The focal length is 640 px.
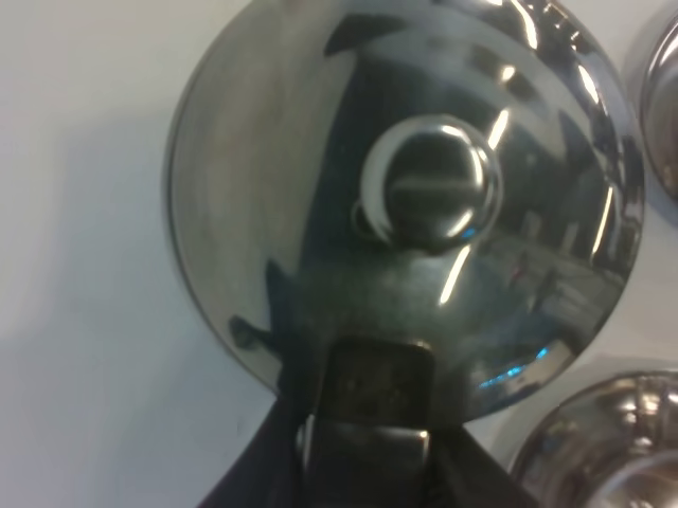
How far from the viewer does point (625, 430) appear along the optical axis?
201 mm

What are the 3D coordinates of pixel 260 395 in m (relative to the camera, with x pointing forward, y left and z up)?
(0.227, 0.030, -0.048)

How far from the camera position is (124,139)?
24.2 cm

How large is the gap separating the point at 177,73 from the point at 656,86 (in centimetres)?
16.7

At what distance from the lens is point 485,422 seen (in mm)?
215

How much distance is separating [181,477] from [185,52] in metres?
0.15

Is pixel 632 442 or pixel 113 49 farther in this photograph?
pixel 113 49

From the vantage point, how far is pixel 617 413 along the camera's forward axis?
204 mm

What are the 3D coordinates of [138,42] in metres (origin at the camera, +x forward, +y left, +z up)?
(0.243, 0.077, 0.081)

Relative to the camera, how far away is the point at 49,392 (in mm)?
239

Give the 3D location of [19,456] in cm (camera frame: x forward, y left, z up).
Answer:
(23.9, 12.0, -7.3)

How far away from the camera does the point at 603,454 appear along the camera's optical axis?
0.656 feet

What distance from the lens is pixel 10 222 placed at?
0.25 metres

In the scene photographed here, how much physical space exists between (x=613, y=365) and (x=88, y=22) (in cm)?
22.6

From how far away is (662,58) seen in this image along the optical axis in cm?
21.2

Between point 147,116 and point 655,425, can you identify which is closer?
point 655,425

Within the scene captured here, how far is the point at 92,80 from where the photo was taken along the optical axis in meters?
0.24

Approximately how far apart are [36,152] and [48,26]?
0.160ft

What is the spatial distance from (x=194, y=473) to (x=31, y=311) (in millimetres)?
86

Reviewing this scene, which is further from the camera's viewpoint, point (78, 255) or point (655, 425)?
point (78, 255)

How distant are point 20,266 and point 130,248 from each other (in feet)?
0.14
